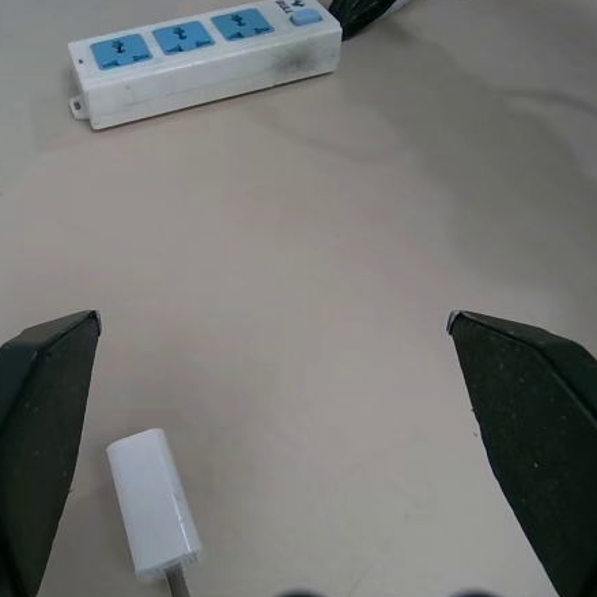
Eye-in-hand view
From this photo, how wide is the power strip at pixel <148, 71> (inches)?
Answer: 2.2 inches
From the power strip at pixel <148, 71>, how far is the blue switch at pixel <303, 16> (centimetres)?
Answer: 11.2 centimetres
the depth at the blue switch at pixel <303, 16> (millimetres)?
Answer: 351 millimetres
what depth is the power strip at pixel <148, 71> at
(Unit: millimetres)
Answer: 325 millimetres
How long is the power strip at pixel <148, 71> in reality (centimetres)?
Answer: 17.3 centimetres
